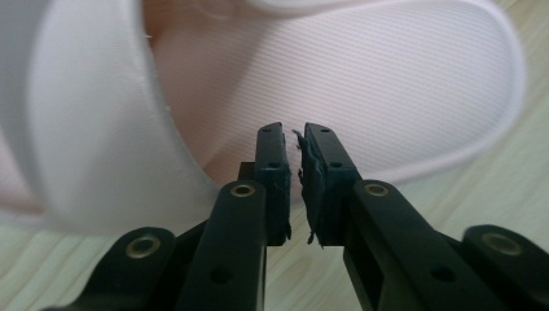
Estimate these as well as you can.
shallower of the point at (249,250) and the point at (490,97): point at (249,250)
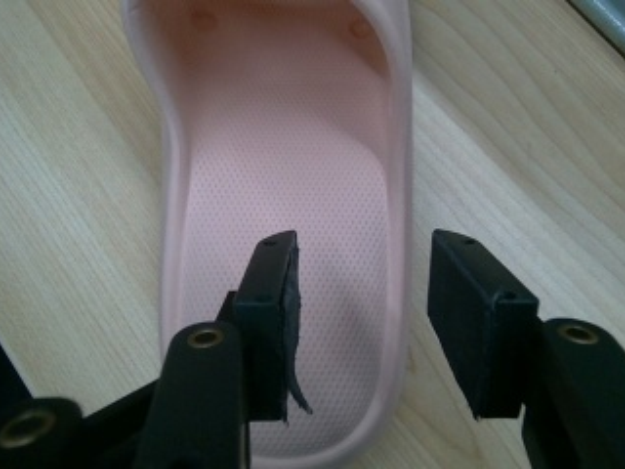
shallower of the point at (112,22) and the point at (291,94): point at (291,94)
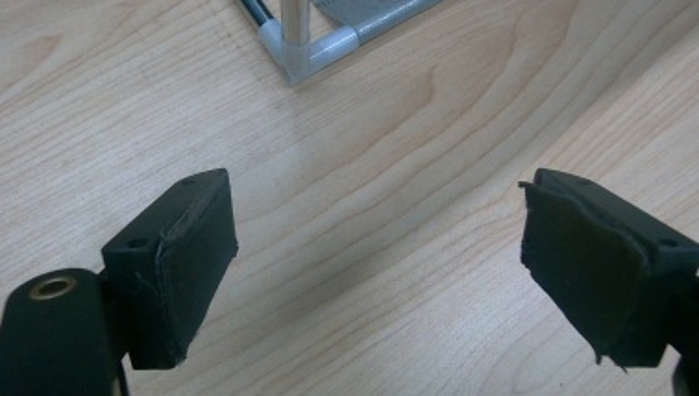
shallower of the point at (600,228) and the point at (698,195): point at (600,228)
